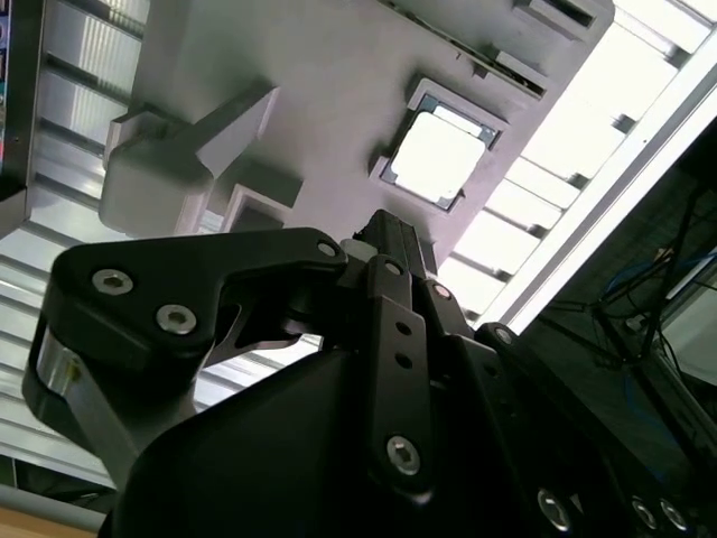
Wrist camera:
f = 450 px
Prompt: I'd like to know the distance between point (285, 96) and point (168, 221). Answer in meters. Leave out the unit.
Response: 0.14

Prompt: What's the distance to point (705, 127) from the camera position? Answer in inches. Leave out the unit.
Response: 10

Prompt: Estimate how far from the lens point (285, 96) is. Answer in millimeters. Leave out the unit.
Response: 251

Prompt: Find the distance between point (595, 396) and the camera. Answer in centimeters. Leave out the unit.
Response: 150

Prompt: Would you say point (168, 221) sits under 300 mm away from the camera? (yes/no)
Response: Yes

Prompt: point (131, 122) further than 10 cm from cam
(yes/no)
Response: Yes

